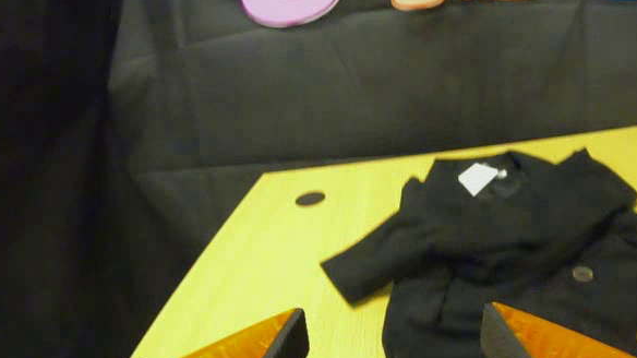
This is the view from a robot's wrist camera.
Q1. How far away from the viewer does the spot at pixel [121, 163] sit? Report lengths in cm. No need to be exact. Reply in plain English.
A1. Close to 79 cm.

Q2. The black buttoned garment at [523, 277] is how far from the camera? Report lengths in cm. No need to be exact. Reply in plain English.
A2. Roughly 25 cm from the viewpoint.

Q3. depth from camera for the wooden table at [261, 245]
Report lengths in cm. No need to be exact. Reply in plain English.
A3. 43 cm, roughly.

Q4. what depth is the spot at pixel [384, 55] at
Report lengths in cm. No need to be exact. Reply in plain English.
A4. Looks like 63 cm.

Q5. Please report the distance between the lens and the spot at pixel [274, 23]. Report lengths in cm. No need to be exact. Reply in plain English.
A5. 67 cm.

